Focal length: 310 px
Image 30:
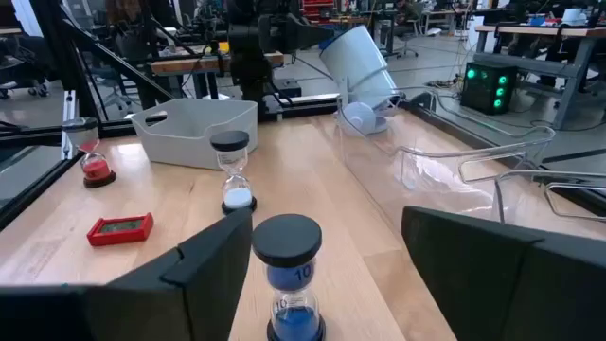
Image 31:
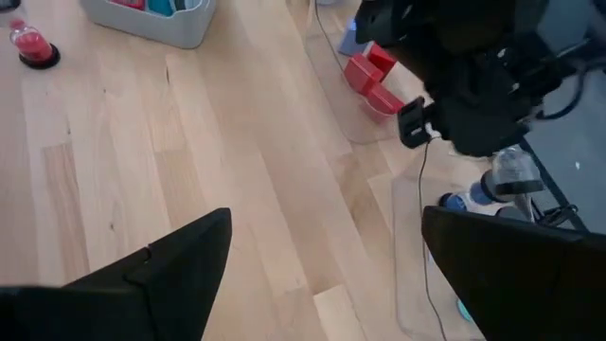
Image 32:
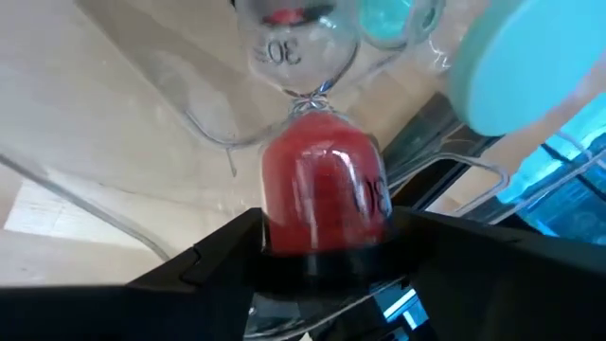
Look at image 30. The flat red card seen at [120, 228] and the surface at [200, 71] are 173.9 cm apart.
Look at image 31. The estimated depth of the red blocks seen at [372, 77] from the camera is 49.2 cm.
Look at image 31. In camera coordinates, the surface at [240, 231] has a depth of 40.2 cm.
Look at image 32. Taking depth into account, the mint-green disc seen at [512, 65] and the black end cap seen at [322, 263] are 7.2 cm apart.
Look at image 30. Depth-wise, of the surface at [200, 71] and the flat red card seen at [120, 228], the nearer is the flat red card seen at [120, 228].
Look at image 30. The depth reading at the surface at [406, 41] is 606.5 cm.
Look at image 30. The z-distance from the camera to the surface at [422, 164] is 49.5 cm.
